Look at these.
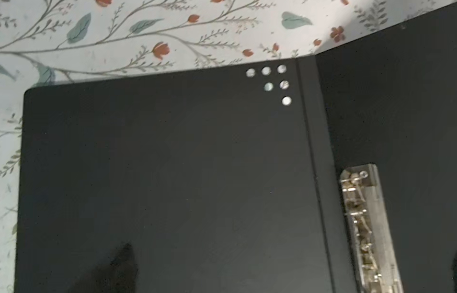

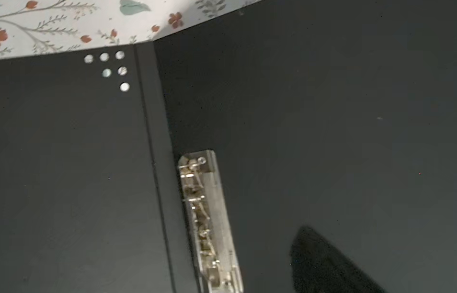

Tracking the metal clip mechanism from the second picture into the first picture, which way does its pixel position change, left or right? right
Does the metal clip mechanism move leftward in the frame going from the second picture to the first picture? no
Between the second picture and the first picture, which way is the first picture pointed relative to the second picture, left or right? left
